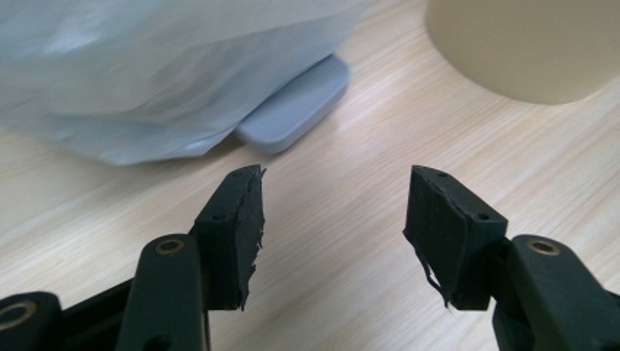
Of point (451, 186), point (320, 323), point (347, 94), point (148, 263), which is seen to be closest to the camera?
point (148, 263)

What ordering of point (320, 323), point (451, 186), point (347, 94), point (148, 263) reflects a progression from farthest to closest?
point (347, 94) > point (320, 323) > point (451, 186) > point (148, 263)

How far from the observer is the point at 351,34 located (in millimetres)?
218

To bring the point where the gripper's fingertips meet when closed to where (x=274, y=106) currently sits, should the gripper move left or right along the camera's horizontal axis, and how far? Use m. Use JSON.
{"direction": "left", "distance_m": 0.028}

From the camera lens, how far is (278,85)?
156 millimetres

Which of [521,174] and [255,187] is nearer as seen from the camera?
[255,187]

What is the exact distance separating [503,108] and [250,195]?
18.4 centimetres

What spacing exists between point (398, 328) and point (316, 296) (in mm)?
40

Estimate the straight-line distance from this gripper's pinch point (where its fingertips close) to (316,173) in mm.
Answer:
63

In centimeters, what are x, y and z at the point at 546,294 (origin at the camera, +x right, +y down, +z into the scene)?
(4.1, 2.1, 5.4)

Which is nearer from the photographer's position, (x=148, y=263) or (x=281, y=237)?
(x=148, y=263)

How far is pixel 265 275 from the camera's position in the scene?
0.152 metres

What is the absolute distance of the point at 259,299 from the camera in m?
0.148

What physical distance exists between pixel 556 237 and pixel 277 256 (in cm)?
14.7

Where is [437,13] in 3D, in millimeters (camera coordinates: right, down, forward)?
(86, -110, 213)

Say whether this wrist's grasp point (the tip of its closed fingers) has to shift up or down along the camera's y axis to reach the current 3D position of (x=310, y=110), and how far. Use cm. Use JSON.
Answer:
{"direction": "up", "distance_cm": 4.0}

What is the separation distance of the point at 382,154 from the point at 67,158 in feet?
0.568

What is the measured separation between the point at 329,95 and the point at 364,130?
0.118 feet

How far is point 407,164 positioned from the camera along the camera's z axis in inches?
7.10

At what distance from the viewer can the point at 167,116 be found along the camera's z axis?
132 mm

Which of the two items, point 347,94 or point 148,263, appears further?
point 347,94

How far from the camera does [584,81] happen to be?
192 millimetres

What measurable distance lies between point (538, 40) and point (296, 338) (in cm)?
20.6

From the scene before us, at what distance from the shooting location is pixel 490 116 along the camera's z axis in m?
0.197

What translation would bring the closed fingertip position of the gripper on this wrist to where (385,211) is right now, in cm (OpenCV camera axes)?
(3.0, 1.1, 5.5)

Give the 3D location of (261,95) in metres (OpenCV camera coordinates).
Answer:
(-0.024, -0.038, 0.152)

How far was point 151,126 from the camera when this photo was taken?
13.3 centimetres
